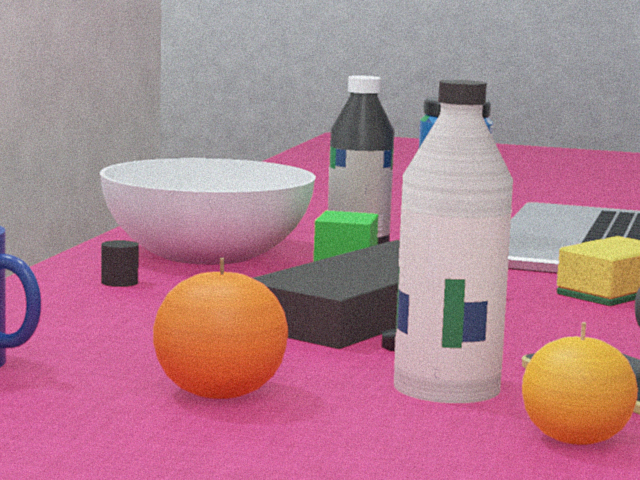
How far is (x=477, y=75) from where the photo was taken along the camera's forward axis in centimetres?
400.1

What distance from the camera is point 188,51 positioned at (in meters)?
4.552

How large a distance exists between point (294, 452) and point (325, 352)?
211mm

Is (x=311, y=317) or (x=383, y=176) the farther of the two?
(x=383, y=176)

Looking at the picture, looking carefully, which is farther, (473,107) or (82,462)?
(473,107)

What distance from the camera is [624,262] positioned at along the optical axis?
3.941ft

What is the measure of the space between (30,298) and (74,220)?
3.678 ft

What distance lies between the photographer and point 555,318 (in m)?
1.154

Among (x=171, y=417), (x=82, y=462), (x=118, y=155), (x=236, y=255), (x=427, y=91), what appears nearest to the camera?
(x=82, y=462)

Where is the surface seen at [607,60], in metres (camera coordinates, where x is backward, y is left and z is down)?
(-3.784, -0.741, -0.463)

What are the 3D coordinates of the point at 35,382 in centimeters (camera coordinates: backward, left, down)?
(-94.2, 18.3, 9.1)

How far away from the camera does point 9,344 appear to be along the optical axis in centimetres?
95.1

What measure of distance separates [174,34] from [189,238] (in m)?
3.392

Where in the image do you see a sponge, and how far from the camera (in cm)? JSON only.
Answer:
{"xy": [600, 271], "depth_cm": 120.1}

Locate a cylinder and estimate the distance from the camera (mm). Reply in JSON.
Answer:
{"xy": [119, 263], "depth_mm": 1205}

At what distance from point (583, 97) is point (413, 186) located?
300.5cm

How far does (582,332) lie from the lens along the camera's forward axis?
0.852 meters

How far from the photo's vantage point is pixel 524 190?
1.774 meters

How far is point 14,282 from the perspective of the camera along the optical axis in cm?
121.3
